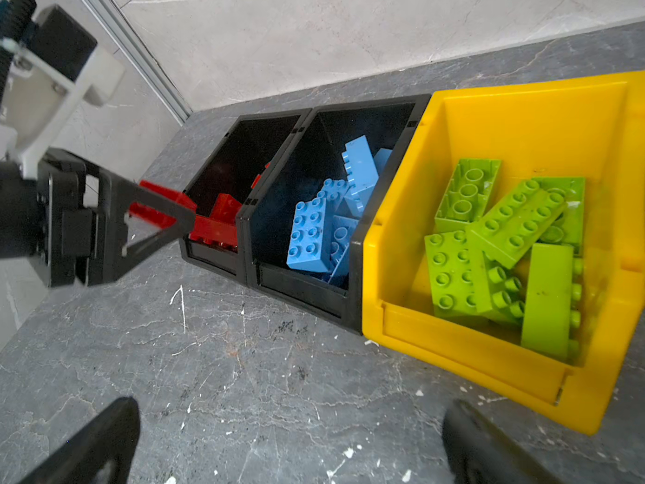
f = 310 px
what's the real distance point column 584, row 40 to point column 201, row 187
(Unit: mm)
425
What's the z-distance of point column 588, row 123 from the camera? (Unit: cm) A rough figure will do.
22
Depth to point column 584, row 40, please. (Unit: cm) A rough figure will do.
33
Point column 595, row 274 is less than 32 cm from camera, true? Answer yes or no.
yes
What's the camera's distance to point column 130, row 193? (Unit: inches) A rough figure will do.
7
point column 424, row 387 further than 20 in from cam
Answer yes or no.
no
